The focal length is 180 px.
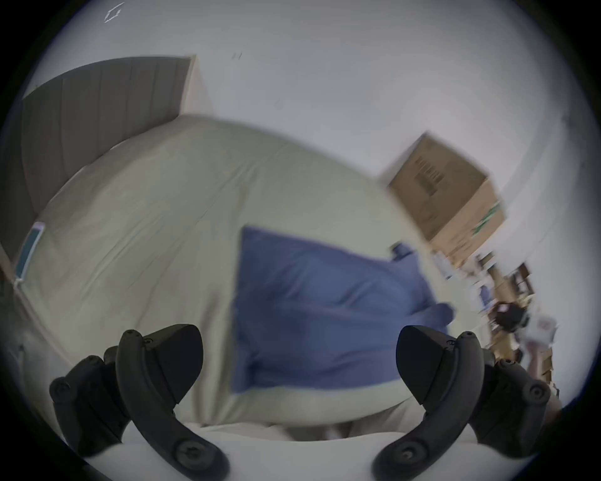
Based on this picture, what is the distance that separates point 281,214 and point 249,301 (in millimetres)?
241

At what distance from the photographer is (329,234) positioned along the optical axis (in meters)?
0.468

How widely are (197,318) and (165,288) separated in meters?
0.068

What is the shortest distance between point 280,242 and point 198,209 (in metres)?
0.190

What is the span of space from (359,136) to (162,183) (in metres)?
1.065

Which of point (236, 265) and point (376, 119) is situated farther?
point (376, 119)

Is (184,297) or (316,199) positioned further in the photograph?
(316,199)

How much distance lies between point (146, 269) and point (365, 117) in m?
1.195

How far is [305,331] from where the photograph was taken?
262mm

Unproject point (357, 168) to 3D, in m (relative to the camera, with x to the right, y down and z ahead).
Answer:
(0.386, -0.495, 1.114)

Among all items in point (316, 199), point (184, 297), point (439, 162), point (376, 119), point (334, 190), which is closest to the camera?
point (184, 297)

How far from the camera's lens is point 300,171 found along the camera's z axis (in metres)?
0.657

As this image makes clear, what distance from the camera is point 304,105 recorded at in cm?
81.2

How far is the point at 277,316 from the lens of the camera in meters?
0.262

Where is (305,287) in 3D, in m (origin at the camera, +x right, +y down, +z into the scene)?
(0.008, 0.085, 0.318)

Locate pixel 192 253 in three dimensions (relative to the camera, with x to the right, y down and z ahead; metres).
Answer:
(-0.185, 0.021, 0.268)

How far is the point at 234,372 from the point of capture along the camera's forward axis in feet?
0.601

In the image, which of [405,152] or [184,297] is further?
[405,152]

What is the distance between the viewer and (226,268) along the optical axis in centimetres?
28.3

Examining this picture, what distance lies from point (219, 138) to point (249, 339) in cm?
71.8

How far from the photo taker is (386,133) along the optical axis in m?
0.915

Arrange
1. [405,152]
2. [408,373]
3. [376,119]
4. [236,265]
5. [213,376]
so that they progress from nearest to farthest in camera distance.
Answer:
[408,373], [213,376], [236,265], [376,119], [405,152]

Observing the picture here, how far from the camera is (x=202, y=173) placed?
1.350 feet
